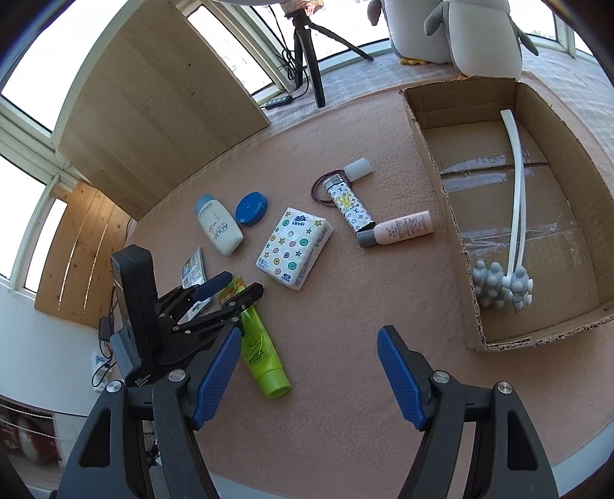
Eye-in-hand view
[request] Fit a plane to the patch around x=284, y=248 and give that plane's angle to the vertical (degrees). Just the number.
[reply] 89
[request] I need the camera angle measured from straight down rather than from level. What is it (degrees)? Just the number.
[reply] 37
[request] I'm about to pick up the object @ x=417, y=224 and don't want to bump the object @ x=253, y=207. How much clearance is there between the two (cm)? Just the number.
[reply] 14.3
